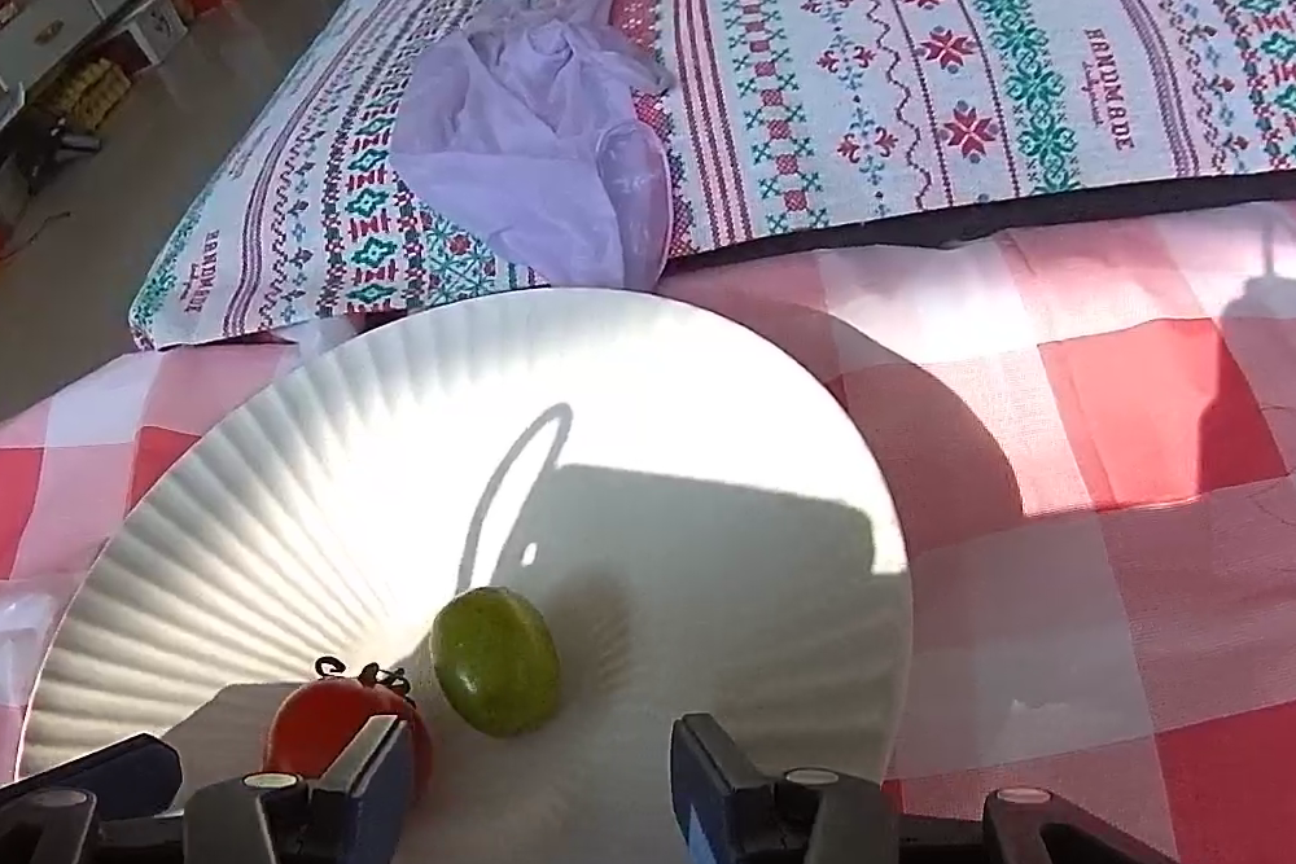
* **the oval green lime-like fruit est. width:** 3 cm
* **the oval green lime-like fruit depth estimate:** 21 cm
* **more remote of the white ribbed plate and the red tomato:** The white ribbed plate
